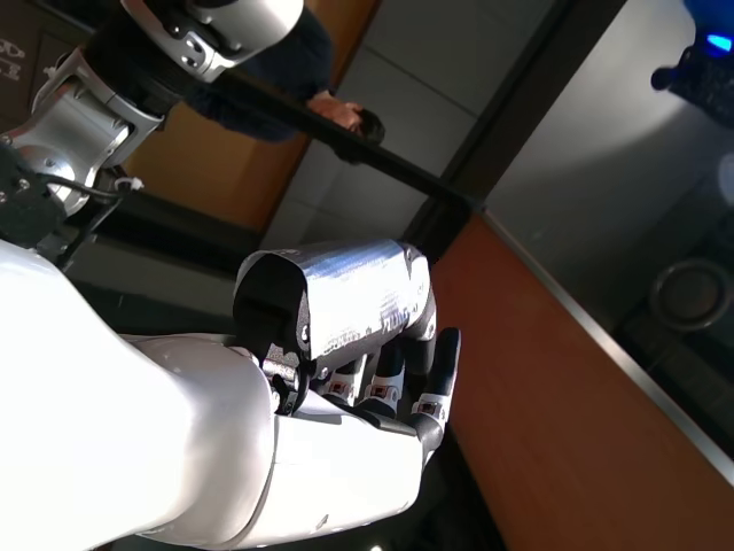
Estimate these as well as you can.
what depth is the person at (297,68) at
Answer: About 1.52 m
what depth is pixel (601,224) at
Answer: About 2.41 m
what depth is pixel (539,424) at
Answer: About 0.58 m
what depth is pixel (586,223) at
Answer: About 2.38 m
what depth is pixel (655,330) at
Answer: About 2.92 m
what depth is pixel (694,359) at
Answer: About 2.71 m
